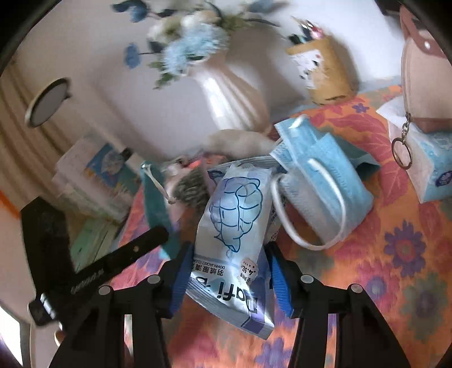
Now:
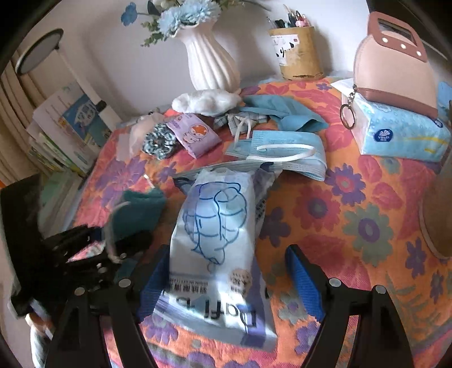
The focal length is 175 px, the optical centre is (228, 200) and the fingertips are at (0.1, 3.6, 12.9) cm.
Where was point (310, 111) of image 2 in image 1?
[356, 146]
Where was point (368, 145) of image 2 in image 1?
[429, 193]
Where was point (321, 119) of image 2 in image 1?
[371, 158]
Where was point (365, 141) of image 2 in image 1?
[426, 190]
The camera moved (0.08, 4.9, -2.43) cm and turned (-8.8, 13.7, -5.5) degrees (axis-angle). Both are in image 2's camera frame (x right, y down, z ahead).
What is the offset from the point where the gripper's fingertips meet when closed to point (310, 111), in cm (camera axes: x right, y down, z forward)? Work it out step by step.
Same point in image 1: (356, 146)
Lens distortion: too large to triangulate
Depth: about 18.3 cm
Right of the camera: about 10.4 cm
Down from the camera: about -11.3 cm
From the fingertips = (right, down, depth) - fingertips = (10.4, -11.3, 18.3) - (0.1, 3.6, 12.9) = (10.3, -14.9, 5.4) cm
Would closing now pinch that exact spot? no
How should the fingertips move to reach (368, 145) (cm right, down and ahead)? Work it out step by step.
Same point in image 1: (429, 193)
Lens distortion: too large to triangulate
Depth: about 12.3 cm
Right of the camera: about 13.6 cm
Down from the camera: about -5.3 cm
From the fingertips = (right, down, depth) - fingertips = (13.6, -5.3, 12.3) - (0.1, 3.6, 12.9) = (13.5, -8.9, -0.6) cm
Would closing now pinch that exact spot? no
